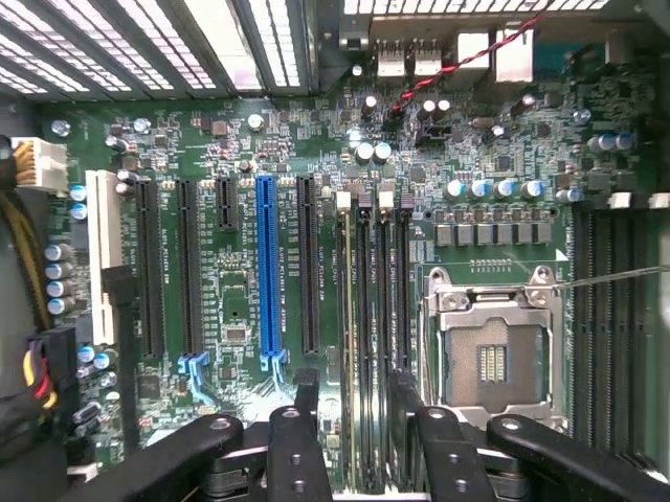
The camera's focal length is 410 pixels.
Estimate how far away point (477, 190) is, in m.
0.209
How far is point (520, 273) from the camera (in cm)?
21.8
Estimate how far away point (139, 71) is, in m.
0.179
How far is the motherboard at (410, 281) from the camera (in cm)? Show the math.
Real size ≈ 29.1 cm
Opposite edges: (54, 299), (612, 271)
Size in pixels = √((612 - 54)² + (299 - 271)²) = 559 px
Depth = focal length × real size / size in pixels = 410 × 29.1 / 559 = 21.3 cm
